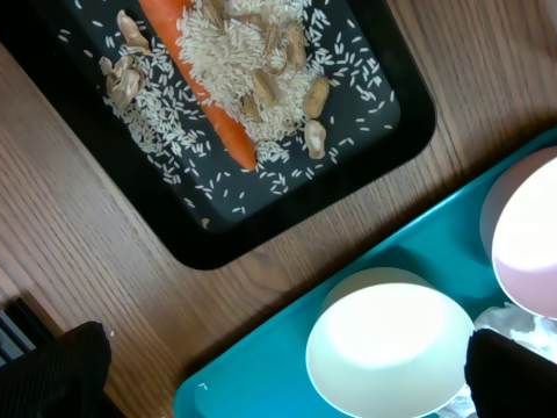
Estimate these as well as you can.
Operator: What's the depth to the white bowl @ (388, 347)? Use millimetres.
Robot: 307 mm
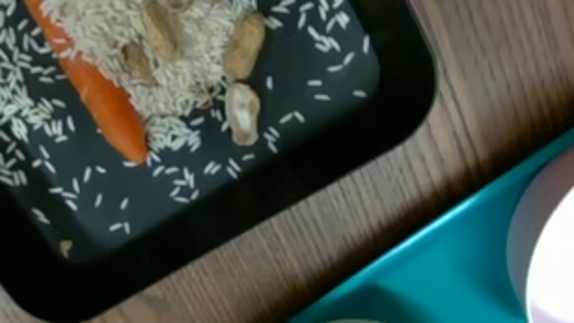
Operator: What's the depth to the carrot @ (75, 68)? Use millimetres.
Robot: 228 mm
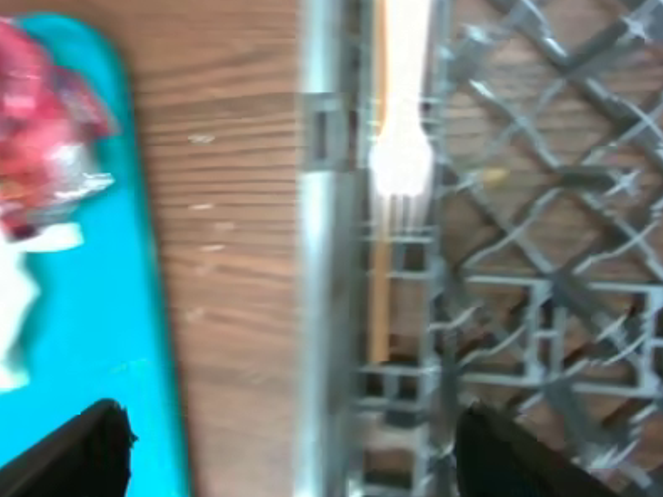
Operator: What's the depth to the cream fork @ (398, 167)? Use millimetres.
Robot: 259 mm
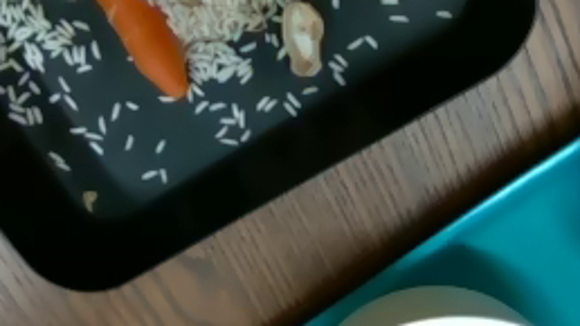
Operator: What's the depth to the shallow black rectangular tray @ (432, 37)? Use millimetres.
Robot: 260 mm
